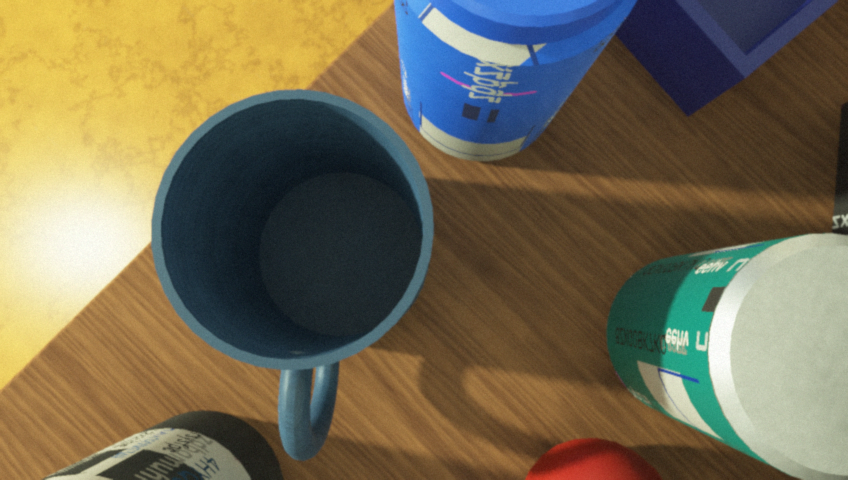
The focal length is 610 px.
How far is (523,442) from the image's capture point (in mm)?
282

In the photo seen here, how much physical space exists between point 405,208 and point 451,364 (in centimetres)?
7.6

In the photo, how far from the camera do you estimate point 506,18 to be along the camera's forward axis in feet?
0.49

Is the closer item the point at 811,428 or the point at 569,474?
the point at 811,428

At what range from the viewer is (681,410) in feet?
0.71

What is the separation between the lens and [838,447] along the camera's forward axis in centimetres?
17.5

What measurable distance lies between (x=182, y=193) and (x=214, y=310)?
0.04 m

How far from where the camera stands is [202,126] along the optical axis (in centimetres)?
18.1

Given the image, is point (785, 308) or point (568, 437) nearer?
point (785, 308)

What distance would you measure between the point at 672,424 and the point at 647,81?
16.4 centimetres

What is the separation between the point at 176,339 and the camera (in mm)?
286

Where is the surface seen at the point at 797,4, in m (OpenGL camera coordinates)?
(0.183, 0.116, -0.299)

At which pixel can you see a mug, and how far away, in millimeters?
(293,242), 286 millimeters

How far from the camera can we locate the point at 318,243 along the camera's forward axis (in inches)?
11.26

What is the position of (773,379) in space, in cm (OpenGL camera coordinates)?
(10.1, -4.0, -17.6)

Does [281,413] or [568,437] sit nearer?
[281,413]

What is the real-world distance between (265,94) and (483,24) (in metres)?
0.07

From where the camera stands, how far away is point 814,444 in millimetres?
175
